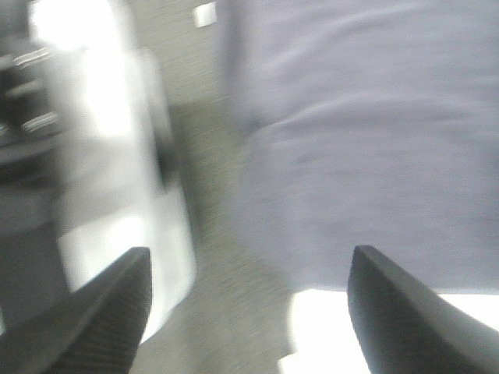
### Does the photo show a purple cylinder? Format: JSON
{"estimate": false}

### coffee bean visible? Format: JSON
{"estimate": false}

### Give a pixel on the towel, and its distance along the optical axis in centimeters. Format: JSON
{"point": [366, 140], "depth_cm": 34.1}

